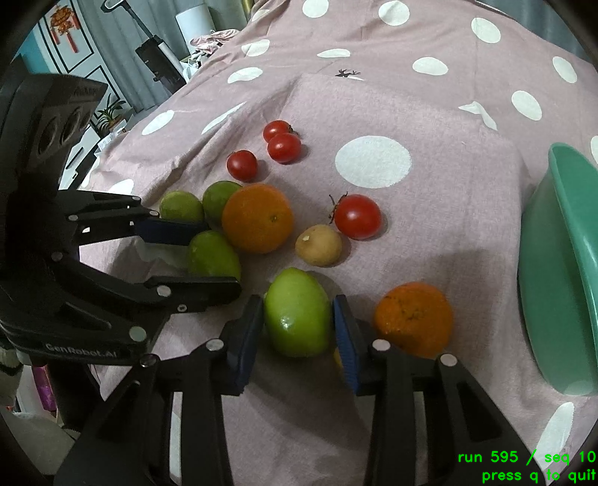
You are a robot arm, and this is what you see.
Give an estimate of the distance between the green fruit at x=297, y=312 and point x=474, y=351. roughly 9.3 centimeters
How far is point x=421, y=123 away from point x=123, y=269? roughly 30.5 centimeters
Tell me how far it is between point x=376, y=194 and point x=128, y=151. roughly 39.9 centimeters
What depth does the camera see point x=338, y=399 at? roughly 9.4 centimeters
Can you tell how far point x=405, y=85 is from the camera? roughly 25.3 centimeters
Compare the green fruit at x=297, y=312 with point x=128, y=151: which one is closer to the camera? the green fruit at x=297, y=312
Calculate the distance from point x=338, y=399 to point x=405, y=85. roughly 37.6 centimeters
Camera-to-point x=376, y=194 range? roughly 16.7 centimeters
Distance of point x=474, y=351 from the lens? roughly 8.0 centimeters
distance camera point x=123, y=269 roughly 14.6 centimeters
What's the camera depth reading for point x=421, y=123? roughly 18.5 centimeters
